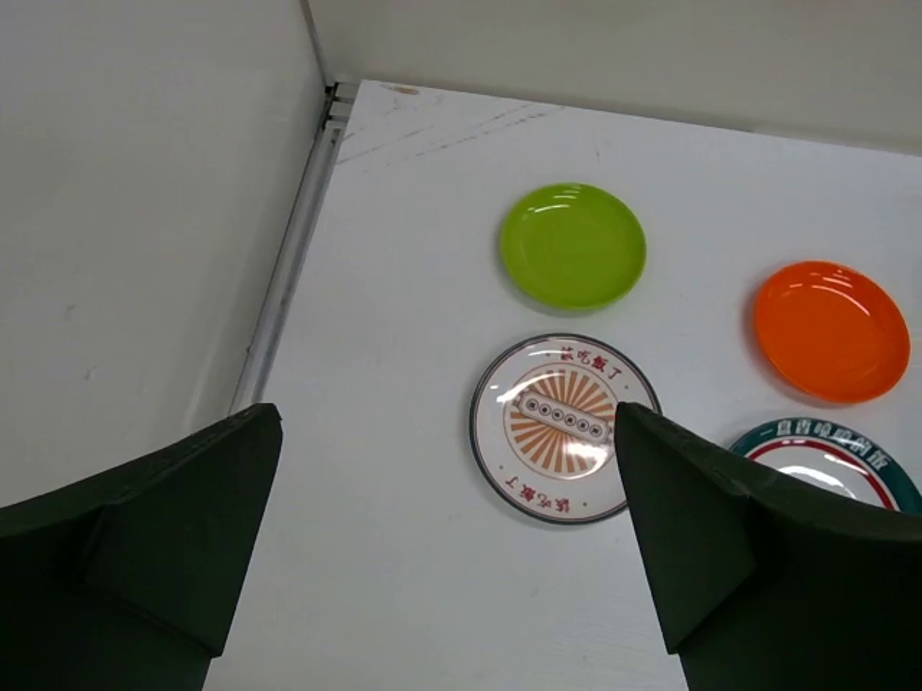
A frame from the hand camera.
Which image direction, left or right, takes a centred tool toward the orange plate located at [833, 334]? Return JSON. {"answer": "right"}
Starting from the centre of the picture, which direction leads away from the orange plate located at [833, 334], right or left? Return JSON. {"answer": "left"}
